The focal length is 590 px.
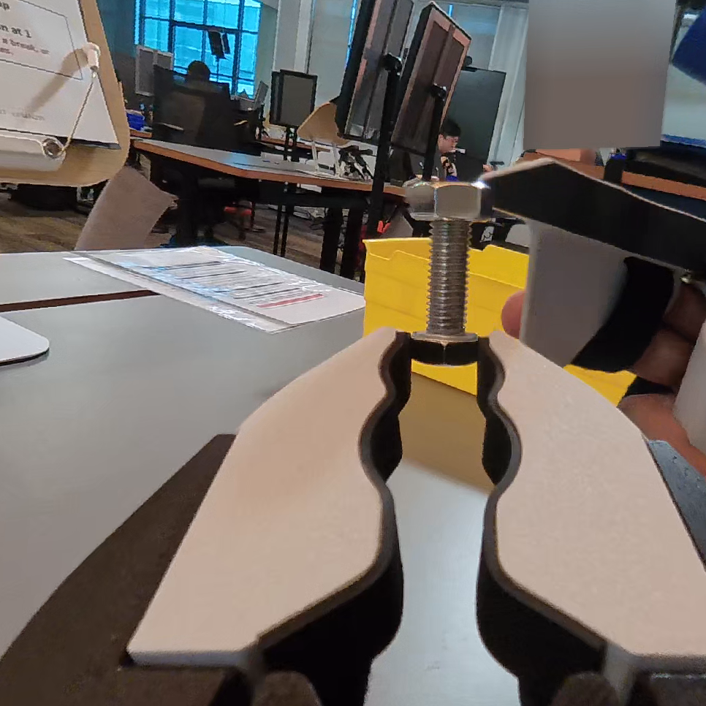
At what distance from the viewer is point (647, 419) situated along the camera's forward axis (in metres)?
0.188

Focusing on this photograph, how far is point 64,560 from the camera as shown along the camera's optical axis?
0.259m

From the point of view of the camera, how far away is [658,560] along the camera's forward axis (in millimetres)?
67

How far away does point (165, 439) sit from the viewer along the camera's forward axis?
14.34 inches

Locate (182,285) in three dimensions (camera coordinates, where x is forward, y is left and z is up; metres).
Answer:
(0.685, 0.175, 0.071)

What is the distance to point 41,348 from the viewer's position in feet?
1.494

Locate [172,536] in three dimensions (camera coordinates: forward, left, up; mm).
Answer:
(81, 22, -24)

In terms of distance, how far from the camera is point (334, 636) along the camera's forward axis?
0.224 ft

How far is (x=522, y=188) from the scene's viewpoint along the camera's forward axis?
145 mm

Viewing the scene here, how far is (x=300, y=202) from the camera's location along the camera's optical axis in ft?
8.902

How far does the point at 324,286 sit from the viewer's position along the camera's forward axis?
0.791 metres

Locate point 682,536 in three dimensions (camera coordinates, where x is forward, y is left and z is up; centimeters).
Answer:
(7.0, -4.3, -2.4)
